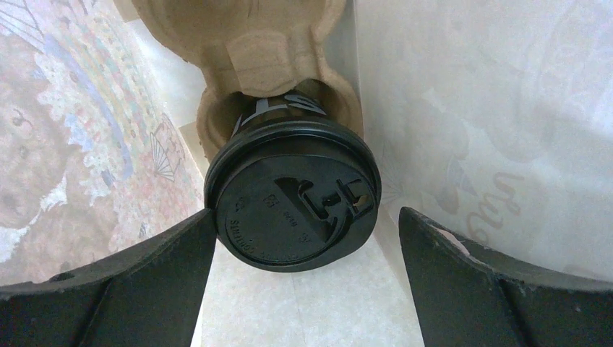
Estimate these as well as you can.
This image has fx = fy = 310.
<question>Work out how far the gripper fingertips are from the brown pulp cup carrier near (251,41).</question>
<answer>Roughly 9.9 cm.</answer>
<question>So how far away from us is the round black lid near (292,191) in this picture?</question>
<answer>Roughly 13.6 cm.</answer>
<question>Lateral shift needed to align the end effector with the round black lid near (292,191)?</question>
<answer>Left by 0.6 cm.</answer>
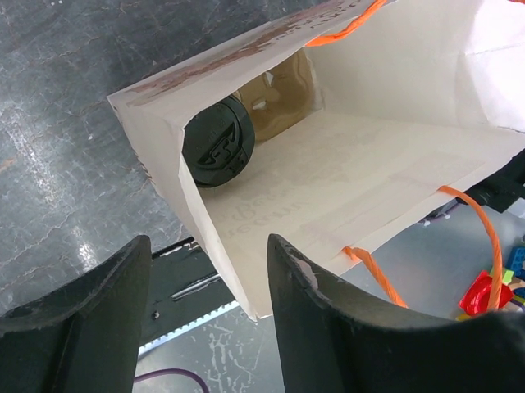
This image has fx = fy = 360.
<question>Work out how far the gripper fingertips are from the paper bag near (430,78).</question>
<answer>Roughly 21.9 cm.</answer>
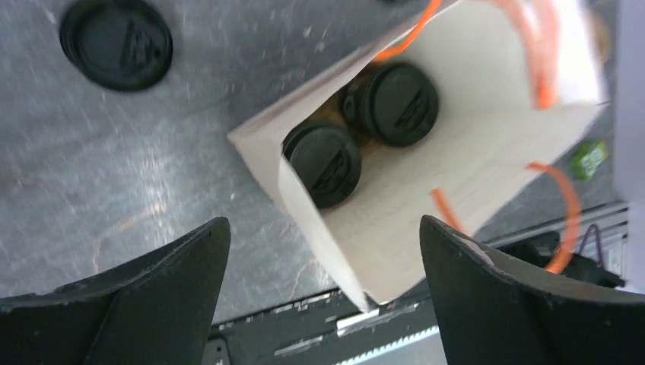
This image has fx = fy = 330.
<question>Work out how far the gripper fingertips are from the paper bag near (494,134).</question>
<answer>Roughly 19.7 cm.</answer>
